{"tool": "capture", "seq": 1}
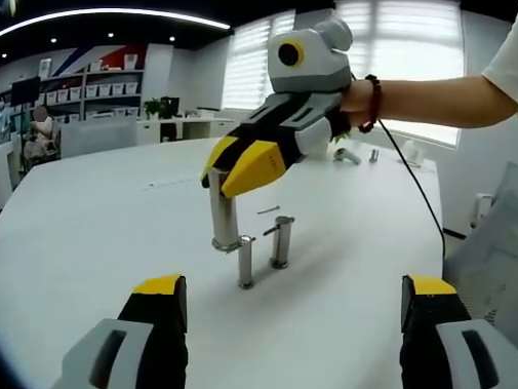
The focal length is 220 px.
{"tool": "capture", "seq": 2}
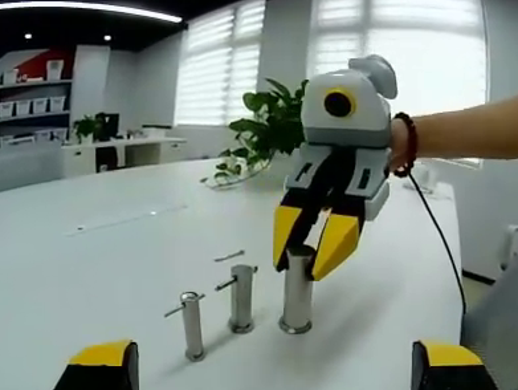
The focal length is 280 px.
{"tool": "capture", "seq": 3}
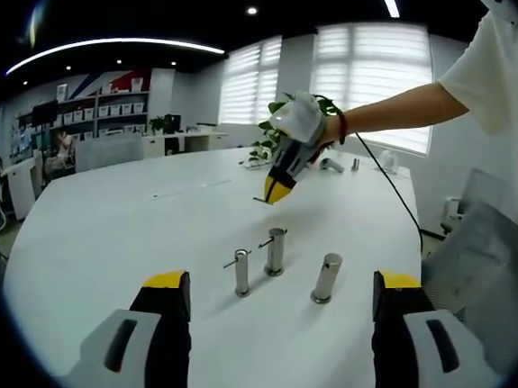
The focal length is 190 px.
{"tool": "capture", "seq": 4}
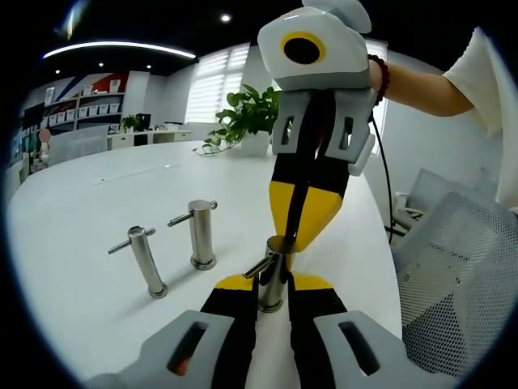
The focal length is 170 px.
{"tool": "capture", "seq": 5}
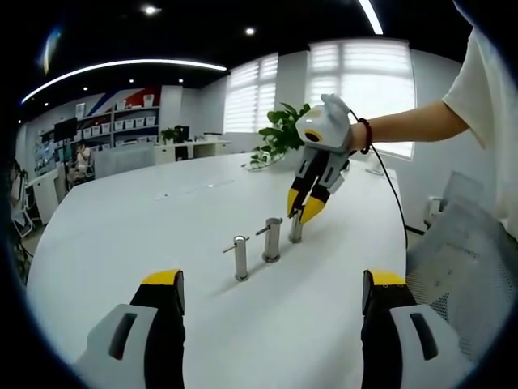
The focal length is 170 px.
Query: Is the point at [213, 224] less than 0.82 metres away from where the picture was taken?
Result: yes
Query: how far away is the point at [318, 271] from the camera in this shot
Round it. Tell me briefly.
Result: Estimated at 0.2 metres.
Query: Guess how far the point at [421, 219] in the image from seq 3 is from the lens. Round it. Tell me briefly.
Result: Maybe 1.7 metres.
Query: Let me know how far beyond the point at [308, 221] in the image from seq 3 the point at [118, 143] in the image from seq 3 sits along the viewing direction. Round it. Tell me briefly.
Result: Around 0.4 metres, I think.
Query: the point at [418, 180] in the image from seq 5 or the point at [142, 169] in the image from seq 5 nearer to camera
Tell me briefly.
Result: It looks like the point at [142, 169] in the image from seq 5 is nearer.
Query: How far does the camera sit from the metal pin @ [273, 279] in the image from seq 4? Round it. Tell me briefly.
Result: The depth is 0.1 metres.
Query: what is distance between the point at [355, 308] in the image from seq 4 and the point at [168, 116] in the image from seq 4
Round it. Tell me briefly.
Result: Roughly 5.4 metres in a straight line.
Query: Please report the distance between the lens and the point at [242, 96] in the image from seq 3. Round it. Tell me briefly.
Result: Close to 3.5 metres.
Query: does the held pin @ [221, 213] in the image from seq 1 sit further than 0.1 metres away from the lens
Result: yes
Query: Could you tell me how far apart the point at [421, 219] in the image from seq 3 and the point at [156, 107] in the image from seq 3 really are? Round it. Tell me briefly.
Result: roughly 6.2 metres
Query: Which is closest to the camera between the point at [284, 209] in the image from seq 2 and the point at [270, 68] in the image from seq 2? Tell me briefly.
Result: The point at [284, 209] in the image from seq 2, by the look of it.
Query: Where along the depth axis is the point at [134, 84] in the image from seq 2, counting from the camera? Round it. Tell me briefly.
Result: The camera is 5.2 metres from the point at [134, 84] in the image from seq 2.
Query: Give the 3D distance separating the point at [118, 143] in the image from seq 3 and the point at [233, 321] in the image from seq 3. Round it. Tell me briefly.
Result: Just about 1.1 metres.
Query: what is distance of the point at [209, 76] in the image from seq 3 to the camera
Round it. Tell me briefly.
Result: It's 4.3 metres away.
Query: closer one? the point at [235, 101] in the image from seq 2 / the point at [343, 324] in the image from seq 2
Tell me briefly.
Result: The nearer one is the point at [343, 324] in the image from seq 2.
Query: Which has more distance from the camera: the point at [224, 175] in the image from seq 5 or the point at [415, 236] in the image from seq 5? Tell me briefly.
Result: The point at [415, 236] in the image from seq 5, I'd say.
